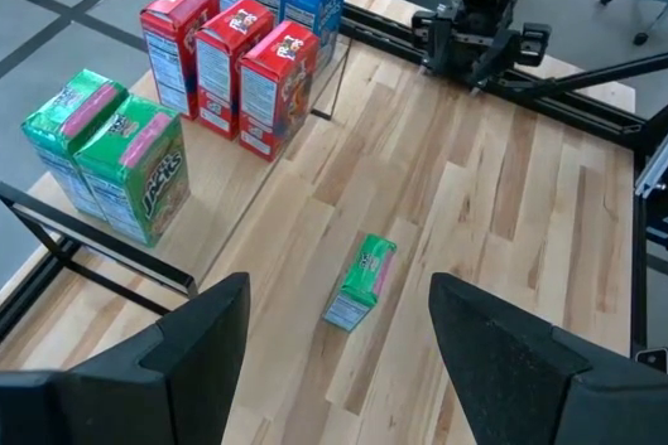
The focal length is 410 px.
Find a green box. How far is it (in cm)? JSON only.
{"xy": [59, 127], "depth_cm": 29.1}
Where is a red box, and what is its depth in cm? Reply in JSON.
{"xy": [236, 29], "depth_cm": 36.2}
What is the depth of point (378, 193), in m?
0.629
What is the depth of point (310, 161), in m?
0.643
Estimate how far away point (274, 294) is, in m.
0.532
